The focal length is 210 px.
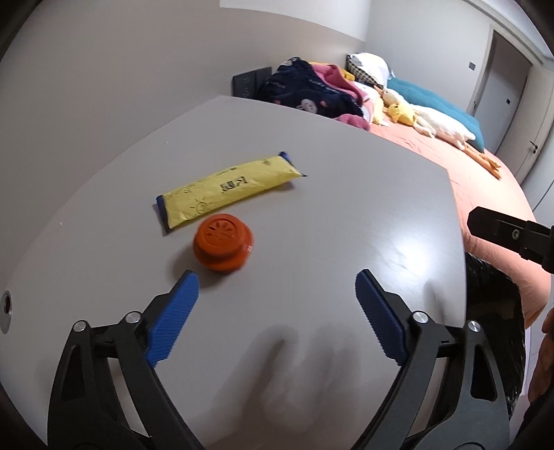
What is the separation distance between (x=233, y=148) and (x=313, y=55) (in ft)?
2.681

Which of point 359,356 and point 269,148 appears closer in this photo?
point 359,356

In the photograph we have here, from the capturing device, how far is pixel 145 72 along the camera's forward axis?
22.7 cm

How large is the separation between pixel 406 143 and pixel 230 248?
115.6 centimetres

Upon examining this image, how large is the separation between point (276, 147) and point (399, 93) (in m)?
1.691

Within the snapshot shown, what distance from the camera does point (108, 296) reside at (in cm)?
13.2

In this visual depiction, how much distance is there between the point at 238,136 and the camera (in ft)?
0.948

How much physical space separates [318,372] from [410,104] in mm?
1825

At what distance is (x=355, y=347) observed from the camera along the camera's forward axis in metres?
0.127

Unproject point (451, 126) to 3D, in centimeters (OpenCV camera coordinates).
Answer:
(122.1, -66.2, 103.4)

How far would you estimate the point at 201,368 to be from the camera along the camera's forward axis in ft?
0.366

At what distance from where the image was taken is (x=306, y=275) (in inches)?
6.45

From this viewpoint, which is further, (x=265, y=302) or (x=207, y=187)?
(x=207, y=187)

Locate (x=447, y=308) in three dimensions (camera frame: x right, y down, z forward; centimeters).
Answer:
(16.0, 8.4, 14.3)

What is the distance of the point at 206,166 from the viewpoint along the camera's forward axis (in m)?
0.243

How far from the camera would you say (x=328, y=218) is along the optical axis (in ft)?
0.662

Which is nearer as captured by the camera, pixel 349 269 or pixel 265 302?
pixel 265 302

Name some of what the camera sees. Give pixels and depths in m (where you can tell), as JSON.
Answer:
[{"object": "grey table", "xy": [329, 207], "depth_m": 0.212}, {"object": "grey wall", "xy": [103, 86]}, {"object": "orange cap", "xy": [222, 248], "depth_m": 0.138}]
